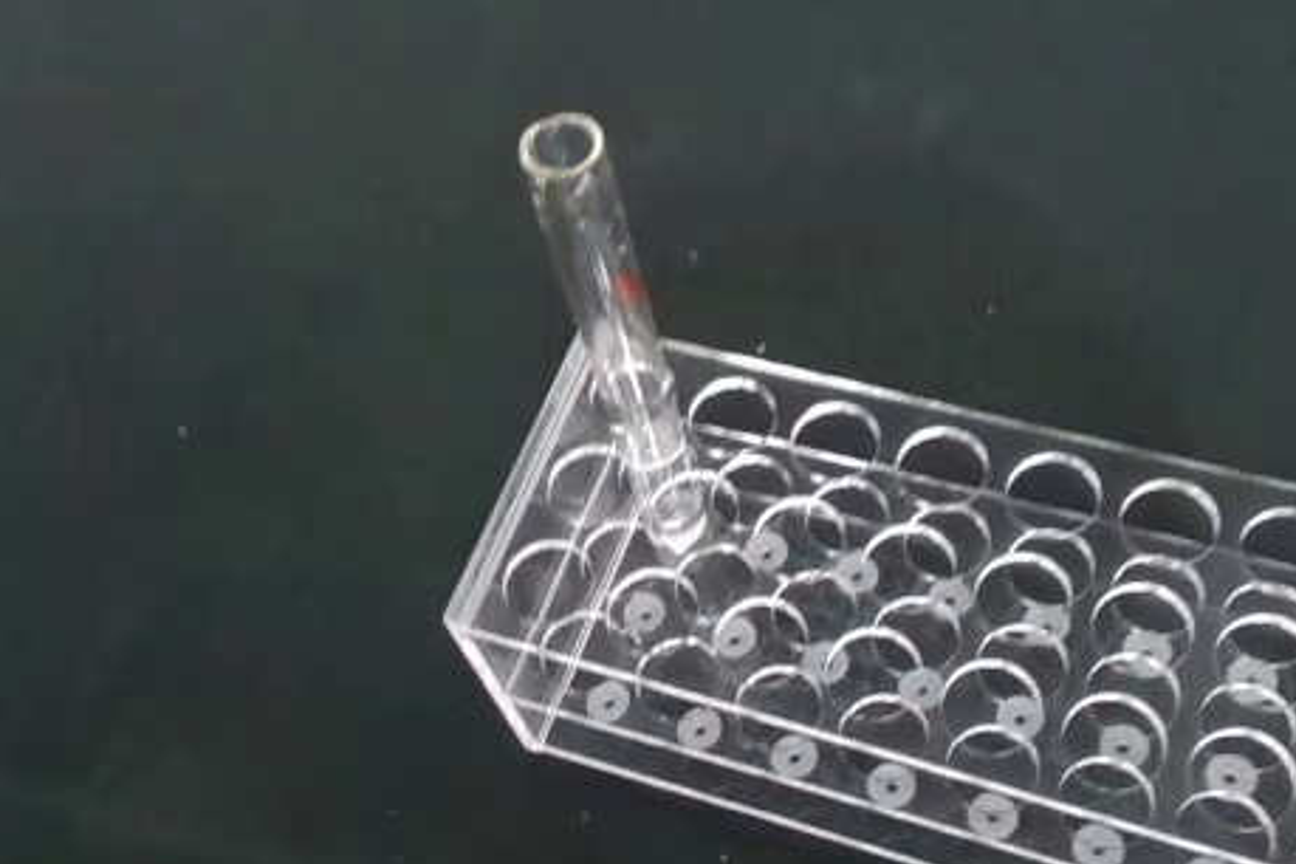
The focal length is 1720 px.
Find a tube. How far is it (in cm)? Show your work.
Location: (605, 300)
Edge pixels: (584, 344), (652, 325)
Span in the image = sqrt((652 - 584)**2 + (344 - 325)**2) = 71 px
True span ~ 1.5 cm
Depth = focal length * true span / span in the image = 1720 * 1.5 / 71 = 36.3 cm
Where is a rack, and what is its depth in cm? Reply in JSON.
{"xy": [1088, 704], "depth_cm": 40.2}
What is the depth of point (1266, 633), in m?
0.405
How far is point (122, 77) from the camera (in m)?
0.558
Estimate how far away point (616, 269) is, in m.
0.342
